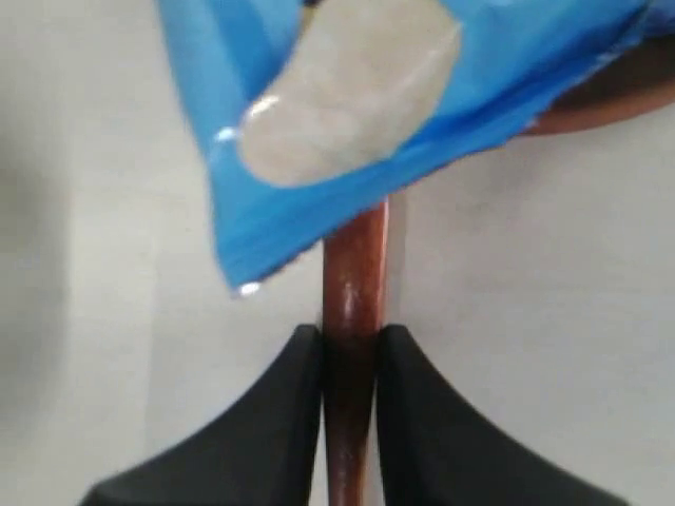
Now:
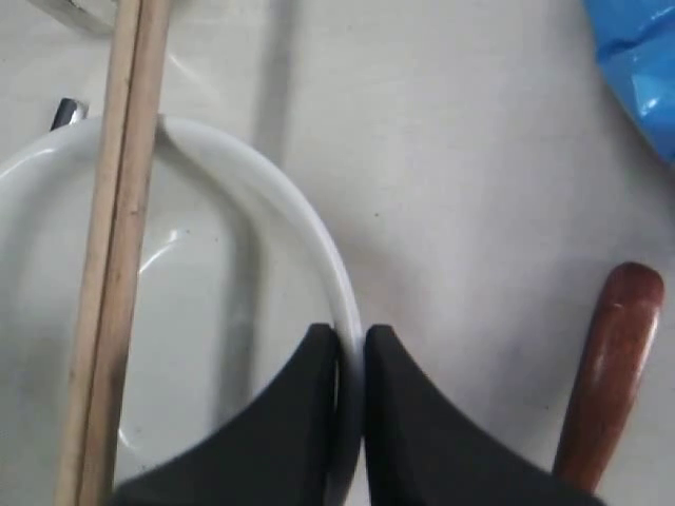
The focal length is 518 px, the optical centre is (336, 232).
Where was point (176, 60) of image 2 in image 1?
out of view
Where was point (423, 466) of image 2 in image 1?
on the gripper
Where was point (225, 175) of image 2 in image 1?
out of view
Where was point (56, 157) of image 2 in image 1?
out of view
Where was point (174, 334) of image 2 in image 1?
out of view
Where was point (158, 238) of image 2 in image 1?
out of view
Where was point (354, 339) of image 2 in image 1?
moved
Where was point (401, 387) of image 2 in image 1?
on the gripper
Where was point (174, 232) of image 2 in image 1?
out of view
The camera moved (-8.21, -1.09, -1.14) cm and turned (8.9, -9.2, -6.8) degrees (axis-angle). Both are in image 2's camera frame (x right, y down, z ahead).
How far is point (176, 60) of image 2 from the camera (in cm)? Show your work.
In image 1: out of view, so can't triangulate
Estimated depth ~ 19.8 cm
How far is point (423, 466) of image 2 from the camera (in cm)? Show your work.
In image 1: it moves with the camera, so can't triangulate
Estimated depth ~ 6.3 cm
